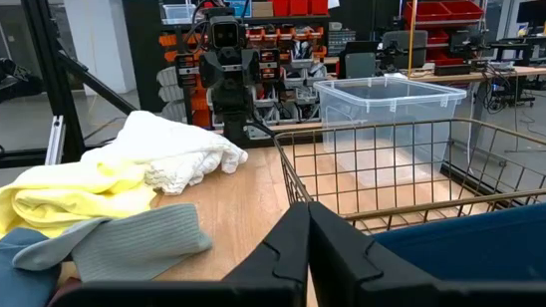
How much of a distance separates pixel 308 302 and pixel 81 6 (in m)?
6.00

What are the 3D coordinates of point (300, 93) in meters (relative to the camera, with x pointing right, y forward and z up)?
(0.200, 2.363, 0.439)

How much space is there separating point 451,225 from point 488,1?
6.23m

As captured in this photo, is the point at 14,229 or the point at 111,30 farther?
the point at 111,30

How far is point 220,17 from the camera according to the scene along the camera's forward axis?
0.58 meters

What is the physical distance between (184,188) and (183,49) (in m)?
2.30

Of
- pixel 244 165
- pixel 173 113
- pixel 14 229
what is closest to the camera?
pixel 14 229

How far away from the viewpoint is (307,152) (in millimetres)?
718

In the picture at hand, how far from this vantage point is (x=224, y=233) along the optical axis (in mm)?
428

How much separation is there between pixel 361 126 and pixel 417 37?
3.30 metres

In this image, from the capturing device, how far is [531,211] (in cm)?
20.5

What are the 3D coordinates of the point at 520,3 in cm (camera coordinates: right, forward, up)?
(372.2, 482.6, 225.3)

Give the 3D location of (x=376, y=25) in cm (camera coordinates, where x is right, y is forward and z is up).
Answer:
(159.6, 499.2, 197.8)

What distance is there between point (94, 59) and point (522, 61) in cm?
637.5

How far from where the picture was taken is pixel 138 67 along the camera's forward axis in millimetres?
4166

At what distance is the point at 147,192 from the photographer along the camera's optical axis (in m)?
0.48

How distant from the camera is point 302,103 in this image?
2.39 metres

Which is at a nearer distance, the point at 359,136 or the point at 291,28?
the point at 359,136

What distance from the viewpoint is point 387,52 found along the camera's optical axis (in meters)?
2.83

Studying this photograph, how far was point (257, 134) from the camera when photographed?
30.61 inches

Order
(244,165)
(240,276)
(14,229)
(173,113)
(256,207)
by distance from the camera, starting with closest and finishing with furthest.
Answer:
(240,276), (14,229), (256,207), (244,165), (173,113)

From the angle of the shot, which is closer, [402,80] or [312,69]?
[402,80]

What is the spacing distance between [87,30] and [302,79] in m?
4.37
